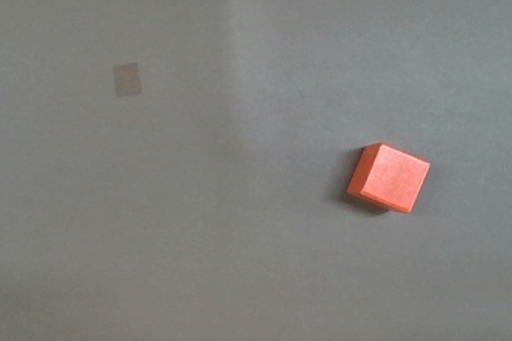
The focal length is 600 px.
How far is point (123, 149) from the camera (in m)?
0.563
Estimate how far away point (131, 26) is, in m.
0.553
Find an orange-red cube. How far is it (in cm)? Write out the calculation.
Position in the image: (388, 177)
Edge pixels: (356, 165), (419, 190)
Apparent size = √((419 − 356)² + (190 − 165)²) = 68 px
Physical size ≈ 6.0 cm
Depth = focal length × physical size ÷ apparent size = 600 × 6.0 ÷ 68 = 52.9 cm
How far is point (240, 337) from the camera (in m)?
0.583
